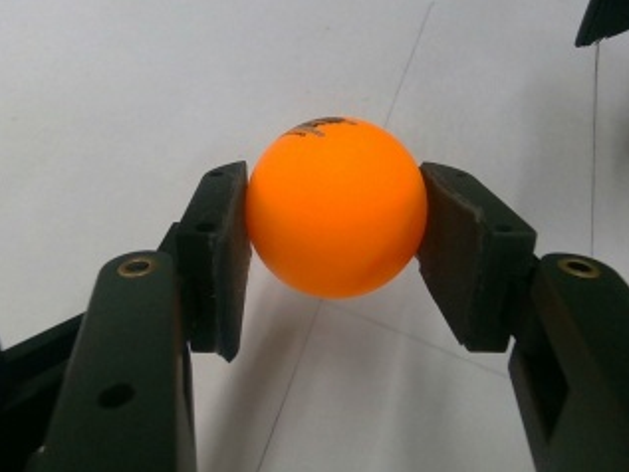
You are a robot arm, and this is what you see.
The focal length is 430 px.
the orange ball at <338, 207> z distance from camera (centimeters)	7.5
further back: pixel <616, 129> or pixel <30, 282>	pixel <616, 129>
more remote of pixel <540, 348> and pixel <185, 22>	pixel <185, 22>
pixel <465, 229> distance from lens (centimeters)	7.6
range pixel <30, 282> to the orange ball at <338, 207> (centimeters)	11.0
